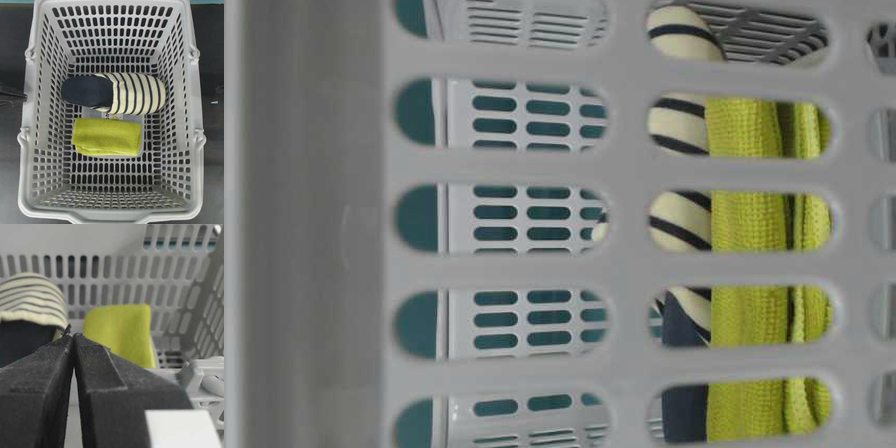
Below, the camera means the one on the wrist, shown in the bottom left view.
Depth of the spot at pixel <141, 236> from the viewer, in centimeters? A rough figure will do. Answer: Maybe 41 cm.
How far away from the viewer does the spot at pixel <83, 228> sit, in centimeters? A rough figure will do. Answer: Around 40 cm.
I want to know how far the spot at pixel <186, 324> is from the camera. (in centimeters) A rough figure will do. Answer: Roughly 52 cm.
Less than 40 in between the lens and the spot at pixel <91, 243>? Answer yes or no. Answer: Yes.
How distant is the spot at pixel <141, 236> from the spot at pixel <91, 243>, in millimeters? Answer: That's roughly 56 mm.
